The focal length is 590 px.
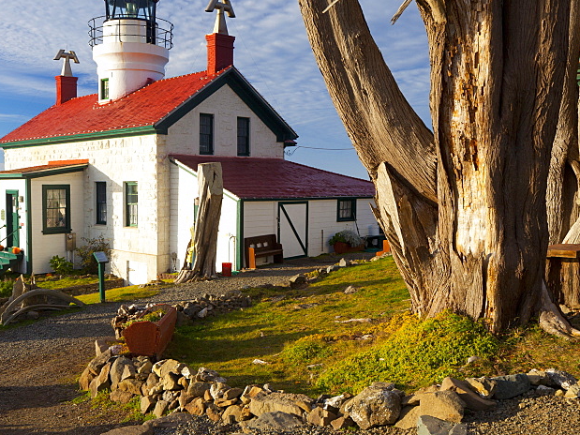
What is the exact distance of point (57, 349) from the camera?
9.35 m

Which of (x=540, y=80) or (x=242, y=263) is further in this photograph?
(x=242, y=263)

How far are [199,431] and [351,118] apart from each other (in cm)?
390

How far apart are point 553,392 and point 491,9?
3728 millimetres

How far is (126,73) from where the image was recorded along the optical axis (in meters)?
23.2

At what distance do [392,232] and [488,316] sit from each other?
143cm

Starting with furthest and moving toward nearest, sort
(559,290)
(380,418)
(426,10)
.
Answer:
1. (559,290)
2. (426,10)
3. (380,418)

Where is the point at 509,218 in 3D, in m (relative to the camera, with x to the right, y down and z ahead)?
(2.35, 0.01, 6.64)

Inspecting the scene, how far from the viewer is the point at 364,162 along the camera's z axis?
7.32 metres

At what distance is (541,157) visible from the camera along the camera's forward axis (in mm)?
6713

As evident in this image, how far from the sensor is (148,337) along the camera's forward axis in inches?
299

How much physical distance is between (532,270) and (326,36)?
3.46m

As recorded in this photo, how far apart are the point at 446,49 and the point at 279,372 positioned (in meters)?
4.01

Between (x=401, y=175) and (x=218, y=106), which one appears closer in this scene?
(x=401, y=175)

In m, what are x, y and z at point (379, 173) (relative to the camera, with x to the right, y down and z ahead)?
(1.07, -0.53, 7.21)

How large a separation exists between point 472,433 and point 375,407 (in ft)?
2.52

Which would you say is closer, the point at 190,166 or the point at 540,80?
the point at 540,80

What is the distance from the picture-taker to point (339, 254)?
64.9 ft

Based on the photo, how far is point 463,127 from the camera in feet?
21.5

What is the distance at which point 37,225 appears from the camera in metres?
20.1

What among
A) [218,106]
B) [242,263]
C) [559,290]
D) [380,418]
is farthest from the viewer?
[218,106]

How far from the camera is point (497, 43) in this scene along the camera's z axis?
20.7 ft

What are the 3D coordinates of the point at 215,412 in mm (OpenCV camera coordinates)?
(-721, 1876, 5689)
